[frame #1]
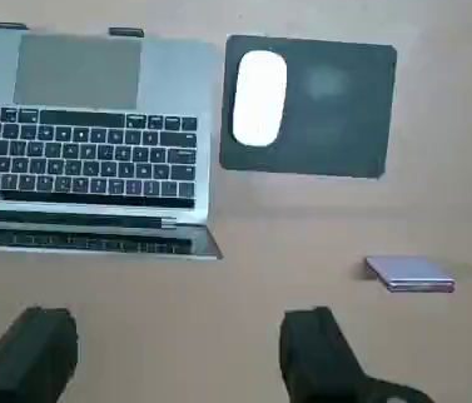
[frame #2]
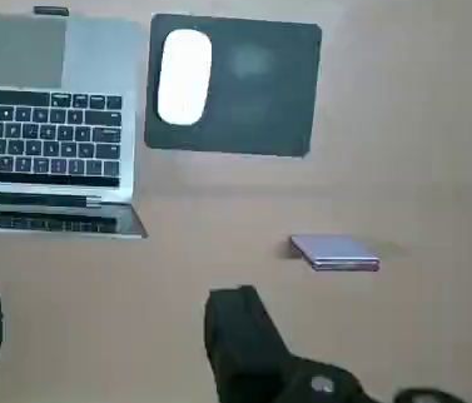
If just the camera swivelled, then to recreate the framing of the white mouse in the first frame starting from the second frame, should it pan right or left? Left.
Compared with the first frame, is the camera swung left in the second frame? No.
